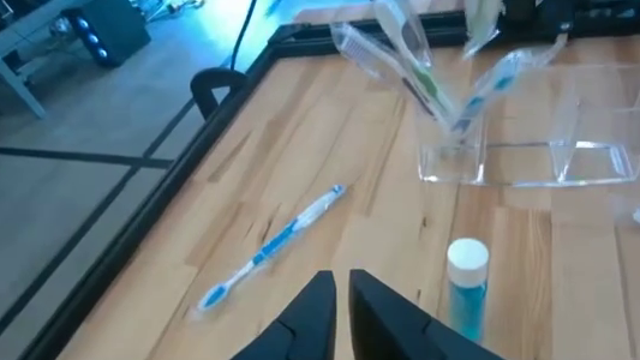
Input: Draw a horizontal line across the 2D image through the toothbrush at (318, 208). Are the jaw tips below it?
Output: Yes.
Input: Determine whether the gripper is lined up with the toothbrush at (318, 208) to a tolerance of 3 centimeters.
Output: No
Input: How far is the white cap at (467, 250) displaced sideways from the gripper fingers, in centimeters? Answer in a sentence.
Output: The side-to-side move that centers the gripper on the white cap at (467, 250) is 8.3 centimeters to the right.
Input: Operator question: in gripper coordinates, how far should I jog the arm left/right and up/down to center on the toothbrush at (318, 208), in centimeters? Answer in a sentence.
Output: To line the gripper up with the toothbrush at (318, 208) in its own frame, it should move 0.1 centimeters to the left and 7.4 centimeters down.
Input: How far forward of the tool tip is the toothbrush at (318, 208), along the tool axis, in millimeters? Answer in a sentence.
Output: The fingertips would come level with the toothbrush at (318, 208) after a forward move of 274 millimeters.
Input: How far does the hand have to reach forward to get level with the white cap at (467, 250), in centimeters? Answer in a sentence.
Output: Looking down the gripper's axis, the fingertips are behind the white cap at (467, 250) by 11.0 centimeters.
